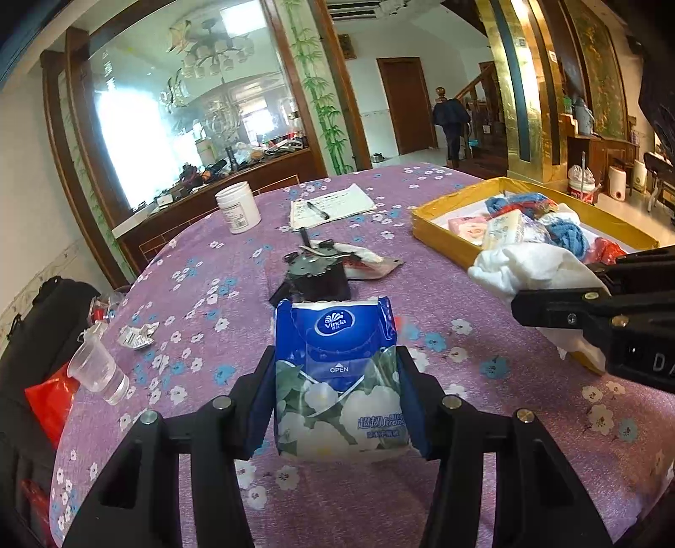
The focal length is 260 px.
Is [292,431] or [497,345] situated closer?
[292,431]

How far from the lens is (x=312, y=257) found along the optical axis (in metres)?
0.278

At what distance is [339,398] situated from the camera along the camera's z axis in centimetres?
9.4

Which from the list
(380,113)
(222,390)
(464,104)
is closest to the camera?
(222,390)

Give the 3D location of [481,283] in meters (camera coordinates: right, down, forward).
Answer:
(0.074, 0.000, 0.118)

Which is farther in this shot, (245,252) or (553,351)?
(245,252)

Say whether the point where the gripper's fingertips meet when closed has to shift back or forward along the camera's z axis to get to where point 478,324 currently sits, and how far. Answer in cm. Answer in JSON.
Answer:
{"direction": "forward", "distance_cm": 8.0}

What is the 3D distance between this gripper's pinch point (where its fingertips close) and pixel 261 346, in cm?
15.2

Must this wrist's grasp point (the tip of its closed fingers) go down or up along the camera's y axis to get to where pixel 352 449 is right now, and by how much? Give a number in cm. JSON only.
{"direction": "down", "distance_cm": 2.8}

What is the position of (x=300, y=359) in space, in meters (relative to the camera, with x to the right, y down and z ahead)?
(-0.015, 0.031, 0.103)

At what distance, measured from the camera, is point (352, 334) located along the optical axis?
0.360 feet

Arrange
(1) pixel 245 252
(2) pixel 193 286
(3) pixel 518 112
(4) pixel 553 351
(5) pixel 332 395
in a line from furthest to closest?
1. (3) pixel 518 112
2. (1) pixel 245 252
3. (2) pixel 193 286
4. (4) pixel 553 351
5. (5) pixel 332 395

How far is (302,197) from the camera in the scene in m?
0.660

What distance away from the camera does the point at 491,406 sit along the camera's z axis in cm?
14.6

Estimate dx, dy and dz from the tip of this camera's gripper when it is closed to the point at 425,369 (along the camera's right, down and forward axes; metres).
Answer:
(0.071, 0.034, 0.062)

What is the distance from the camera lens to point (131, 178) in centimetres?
116.5

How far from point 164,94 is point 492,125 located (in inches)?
141.45

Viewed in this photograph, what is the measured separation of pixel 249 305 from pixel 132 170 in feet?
5.319

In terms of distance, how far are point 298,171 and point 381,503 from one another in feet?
4.294

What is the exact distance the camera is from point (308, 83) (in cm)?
108.1

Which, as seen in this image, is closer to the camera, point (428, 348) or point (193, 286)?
point (428, 348)

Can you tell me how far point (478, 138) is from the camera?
275.0cm

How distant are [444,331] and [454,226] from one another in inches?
6.25

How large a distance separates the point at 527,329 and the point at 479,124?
12.560 ft

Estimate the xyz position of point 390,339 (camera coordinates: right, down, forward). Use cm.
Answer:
(2.4, 2.4, 11.2)

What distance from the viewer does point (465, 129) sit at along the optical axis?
259.3 cm

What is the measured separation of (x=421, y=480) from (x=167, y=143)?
172.6 cm
